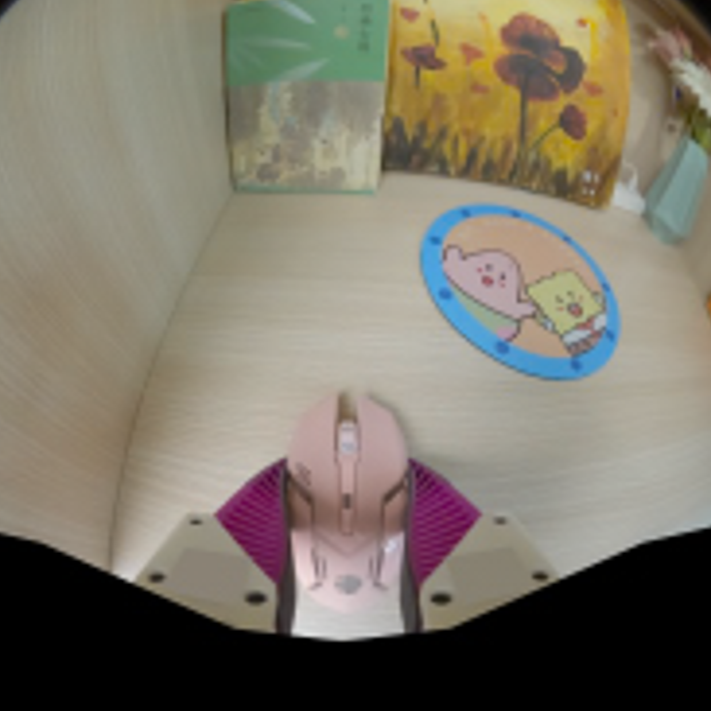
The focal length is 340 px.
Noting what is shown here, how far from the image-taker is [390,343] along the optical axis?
24.4 centimetres

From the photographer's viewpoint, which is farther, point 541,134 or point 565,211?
point 565,211

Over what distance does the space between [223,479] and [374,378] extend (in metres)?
0.12

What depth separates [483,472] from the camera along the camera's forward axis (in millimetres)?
197

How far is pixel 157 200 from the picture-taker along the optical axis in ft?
0.67

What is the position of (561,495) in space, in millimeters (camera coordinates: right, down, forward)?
(140, 97, 185)

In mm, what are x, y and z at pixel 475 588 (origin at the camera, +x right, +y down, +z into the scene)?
(32, 61, 68)

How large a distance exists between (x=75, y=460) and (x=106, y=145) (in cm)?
19.0

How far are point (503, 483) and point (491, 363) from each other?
89 millimetres

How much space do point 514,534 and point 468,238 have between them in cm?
28.1

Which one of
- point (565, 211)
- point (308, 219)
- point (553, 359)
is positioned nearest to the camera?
point (553, 359)

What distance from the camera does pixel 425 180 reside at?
360mm

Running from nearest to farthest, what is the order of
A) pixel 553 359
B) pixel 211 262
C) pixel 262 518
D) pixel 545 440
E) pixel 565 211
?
pixel 262 518
pixel 545 440
pixel 553 359
pixel 211 262
pixel 565 211

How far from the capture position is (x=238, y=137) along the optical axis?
0.966ft

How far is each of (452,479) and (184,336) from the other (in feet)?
0.72

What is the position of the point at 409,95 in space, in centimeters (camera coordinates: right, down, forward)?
(6.3, -28.2, 28.7)

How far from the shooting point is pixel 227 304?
26.0 centimetres

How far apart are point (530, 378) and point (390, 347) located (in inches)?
4.31

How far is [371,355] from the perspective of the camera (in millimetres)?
239

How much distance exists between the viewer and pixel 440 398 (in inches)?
8.79

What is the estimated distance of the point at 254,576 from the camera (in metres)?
0.07

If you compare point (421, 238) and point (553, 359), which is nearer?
point (553, 359)

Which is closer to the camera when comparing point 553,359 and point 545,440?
point 545,440
